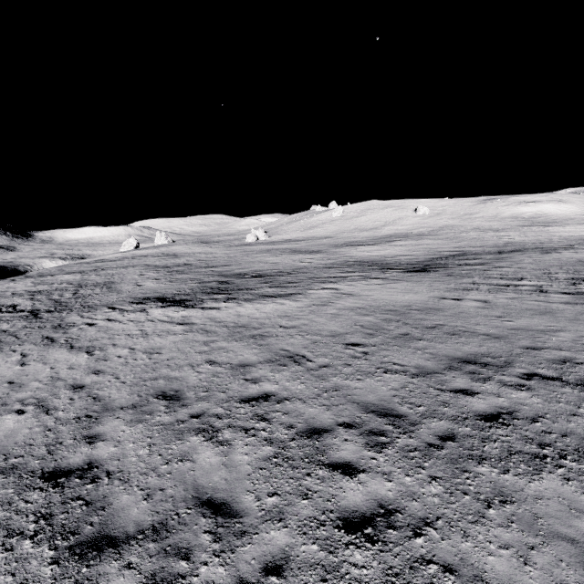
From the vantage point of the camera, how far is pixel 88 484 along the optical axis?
558 centimetres

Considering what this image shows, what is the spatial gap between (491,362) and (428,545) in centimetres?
656

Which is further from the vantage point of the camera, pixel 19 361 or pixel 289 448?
pixel 19 361

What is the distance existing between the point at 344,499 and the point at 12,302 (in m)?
29.3

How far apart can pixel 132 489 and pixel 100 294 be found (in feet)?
76.5

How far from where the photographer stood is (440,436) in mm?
6145

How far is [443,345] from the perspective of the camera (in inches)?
409

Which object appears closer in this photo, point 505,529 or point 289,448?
point 505,529

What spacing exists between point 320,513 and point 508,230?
196 ft

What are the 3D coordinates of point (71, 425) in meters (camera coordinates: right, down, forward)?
(-5.57, 3.38, 7.39)

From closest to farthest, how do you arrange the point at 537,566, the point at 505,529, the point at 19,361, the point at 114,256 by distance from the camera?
1. the point at 537,566
2. the point at 505,529
3. the point at 19,361
4. the point at 114,256

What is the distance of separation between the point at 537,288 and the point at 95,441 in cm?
2139

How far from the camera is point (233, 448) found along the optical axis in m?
6.23

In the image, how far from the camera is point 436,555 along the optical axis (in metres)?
4.01

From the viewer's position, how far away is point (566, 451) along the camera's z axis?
555 cm

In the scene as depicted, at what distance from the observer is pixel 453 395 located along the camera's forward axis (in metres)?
7.49

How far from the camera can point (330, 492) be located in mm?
5059

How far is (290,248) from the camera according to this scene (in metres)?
52.6

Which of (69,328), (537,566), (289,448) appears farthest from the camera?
(69,328)

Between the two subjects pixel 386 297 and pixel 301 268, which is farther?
pixel 301 268

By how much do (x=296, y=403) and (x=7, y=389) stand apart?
31.3 feet

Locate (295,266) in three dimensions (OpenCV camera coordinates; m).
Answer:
(0.36, -2.79, 32.47)

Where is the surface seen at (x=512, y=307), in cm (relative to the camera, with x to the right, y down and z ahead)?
(1041, 75, 1380)
